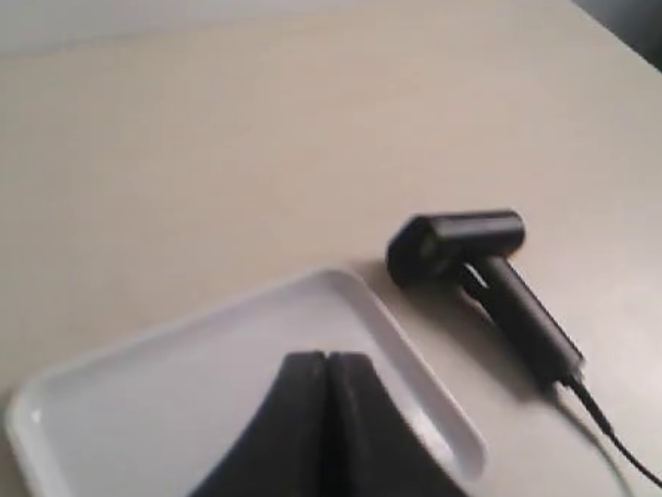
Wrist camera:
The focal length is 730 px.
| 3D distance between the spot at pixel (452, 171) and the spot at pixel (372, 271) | 6.5 inches |
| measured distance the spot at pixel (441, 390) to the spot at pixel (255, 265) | 6.4 inches |
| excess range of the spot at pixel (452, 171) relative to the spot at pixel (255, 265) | 5.7 inches |
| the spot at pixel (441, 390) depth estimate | 20.4 inches |
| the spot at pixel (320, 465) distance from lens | 3.7 inches |
